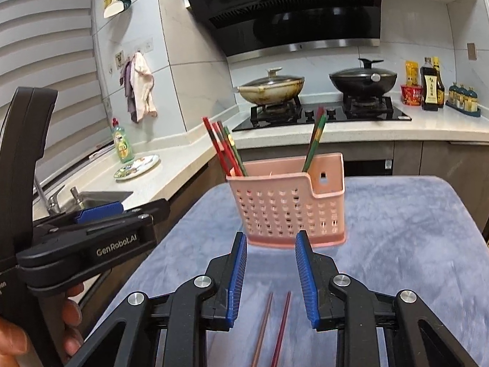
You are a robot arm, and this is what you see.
[request] Suppose the stove @ (353, 108) and the green chopstick @ (323, 118) were aligned directly in front of the lens, one behind the other. Which would hide the other, the stove @ (353, 108) or the green chopstick @ (323, 118)?
[reply] the green chopstick
[request] Which way must the camera pan, left or right, for the green chopstick @ (323, 118) to arrive at the middle of the frame?
[reply] right
[request] If you ran a tape measure from the lens to each object, which of the stove @ (353, 108) or the brown chopstick @ (267, 307) would give the larger reading?
[reply] the stove
[request] If a robot correctly reported which side of the brown chopstick @ (267, 307) the stove @ (353, 108) is on, what did it report, right or left?
[reply] right
[request] If the brown chopstick @ (267, 307) slid steadily rightward across the picture while the stove @ (353, 108) stayed put, would their side-to-side gap shrink at first?
[reply] yes
